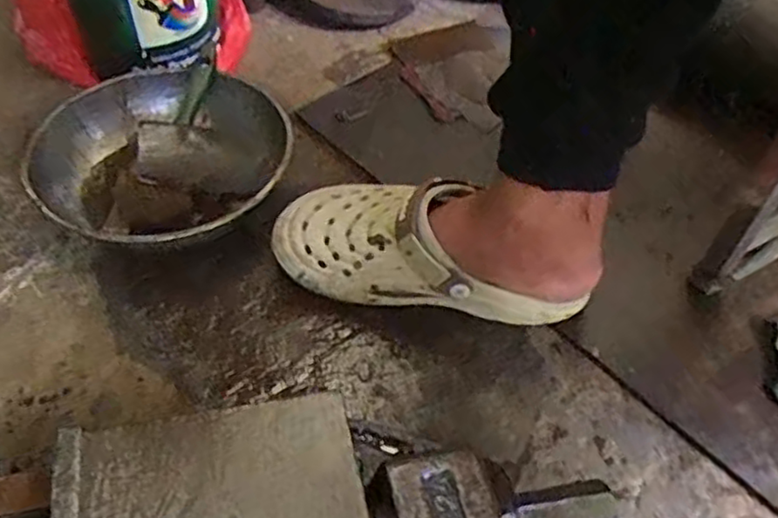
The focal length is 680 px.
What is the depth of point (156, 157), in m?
0.660
